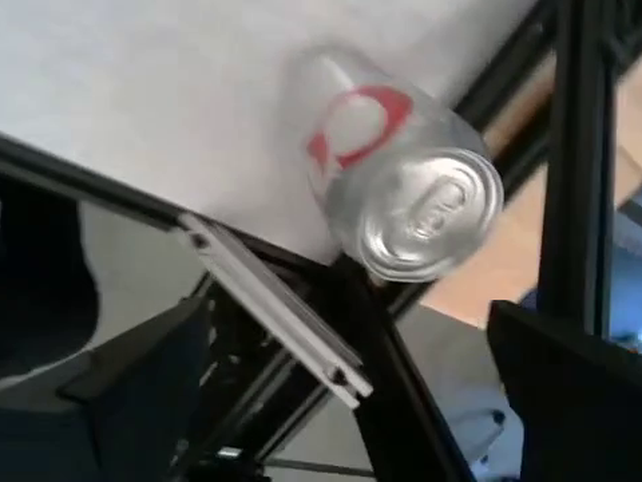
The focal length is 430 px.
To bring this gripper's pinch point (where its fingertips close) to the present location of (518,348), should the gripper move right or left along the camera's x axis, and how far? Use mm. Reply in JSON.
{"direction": "right", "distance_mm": 34}

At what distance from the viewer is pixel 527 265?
381 millimetres

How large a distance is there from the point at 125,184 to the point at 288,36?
122 millimetres

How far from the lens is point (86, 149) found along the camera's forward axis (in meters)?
0.230

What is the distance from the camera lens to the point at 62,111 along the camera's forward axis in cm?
21.6

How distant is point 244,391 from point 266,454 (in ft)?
0.324

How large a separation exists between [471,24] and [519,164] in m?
0.098

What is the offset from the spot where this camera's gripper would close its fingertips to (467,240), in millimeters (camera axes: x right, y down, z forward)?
(46, -19, 56)

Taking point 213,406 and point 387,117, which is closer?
point 387,117

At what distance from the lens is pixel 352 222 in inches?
6.11

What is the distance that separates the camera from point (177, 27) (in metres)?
0.210

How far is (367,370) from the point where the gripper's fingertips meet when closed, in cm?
14.2

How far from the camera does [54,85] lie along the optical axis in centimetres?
20.9

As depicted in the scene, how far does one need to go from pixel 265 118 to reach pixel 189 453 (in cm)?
31.2

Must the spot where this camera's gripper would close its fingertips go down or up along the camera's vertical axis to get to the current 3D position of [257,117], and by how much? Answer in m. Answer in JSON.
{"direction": "up", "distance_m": 0.089}

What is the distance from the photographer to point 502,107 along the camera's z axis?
0.888ft

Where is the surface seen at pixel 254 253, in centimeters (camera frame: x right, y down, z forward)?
(-4.5, 0.9, 30.0)

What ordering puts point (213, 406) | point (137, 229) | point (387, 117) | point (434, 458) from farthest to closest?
point (213, 406) > point (137, 229) > point (434, 458) > point (387, 117)

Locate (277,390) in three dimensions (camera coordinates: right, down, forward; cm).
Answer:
(-3.7, 12.5, 36.6)

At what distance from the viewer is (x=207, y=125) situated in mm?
242

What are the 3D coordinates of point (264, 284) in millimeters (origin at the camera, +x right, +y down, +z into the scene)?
(-35, 27, 271)

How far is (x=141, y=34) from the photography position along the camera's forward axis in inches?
8.16

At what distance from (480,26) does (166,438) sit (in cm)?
26.4

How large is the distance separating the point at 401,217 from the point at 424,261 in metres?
0.024

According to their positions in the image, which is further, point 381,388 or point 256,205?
point 256,205

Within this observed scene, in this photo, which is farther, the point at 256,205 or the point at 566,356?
the point at 256,205

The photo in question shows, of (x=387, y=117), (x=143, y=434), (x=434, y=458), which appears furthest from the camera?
(x=434, y=458)
